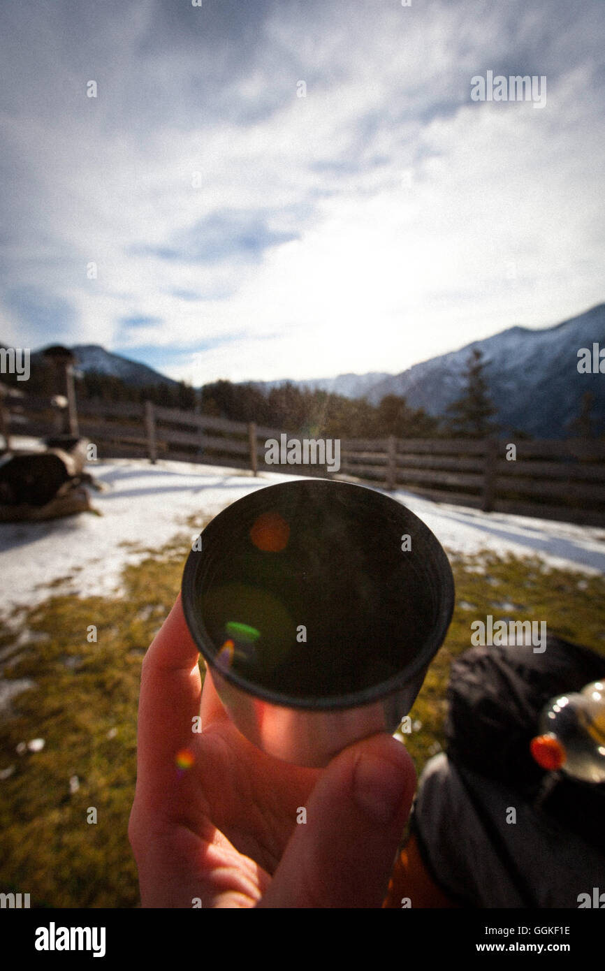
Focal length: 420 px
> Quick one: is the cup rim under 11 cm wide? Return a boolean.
True
